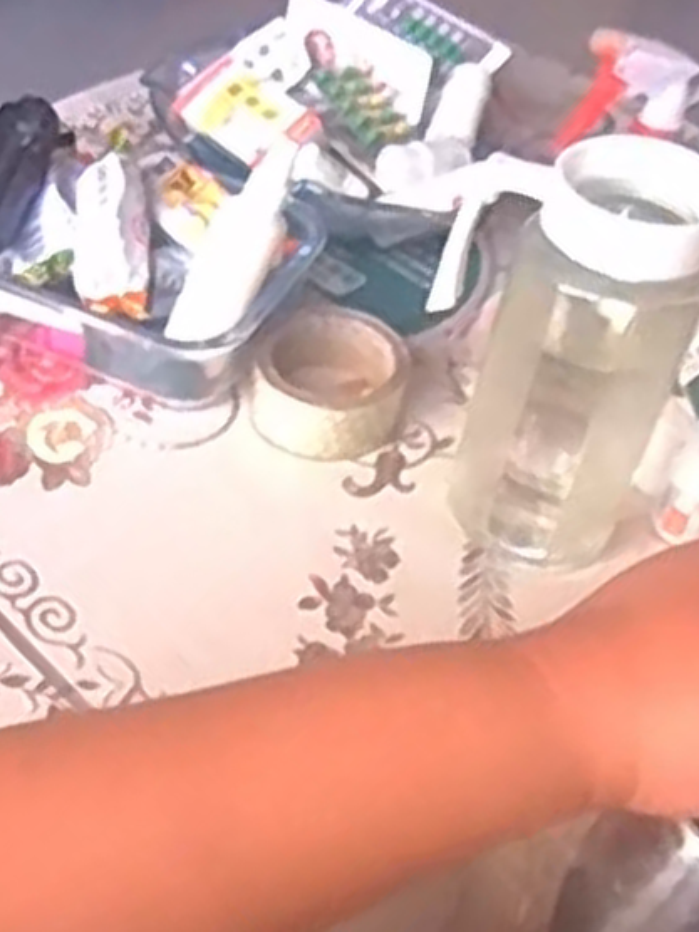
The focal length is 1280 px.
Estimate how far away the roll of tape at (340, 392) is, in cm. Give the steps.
Endpoints: (251, 382), (408, 382)
True size: about 9.0 cm
Apparent size = 408 - 251 = 157 px
Depth = focal length * true size / apparent size = 1280 * 9.0 / 157 = 73.4 cm
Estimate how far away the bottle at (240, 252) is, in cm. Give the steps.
Endpoints: (295, 142), (190, 343)
True size: about 11.9 cm
Apparent size = sqrt((295 - 190)^2 + (343 - 142)^2) = 227 px
Depth = focal length * true size / apparent size = 1280 * 11.9 / 227 = 67.1 cm
